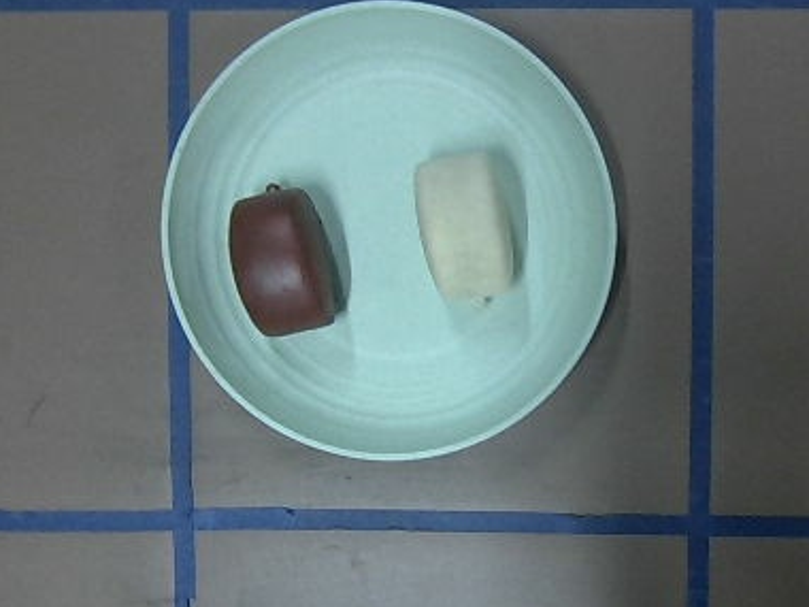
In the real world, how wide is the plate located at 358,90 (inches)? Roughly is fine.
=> 8 in.
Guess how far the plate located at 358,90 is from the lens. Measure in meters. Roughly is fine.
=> 0.45 m.
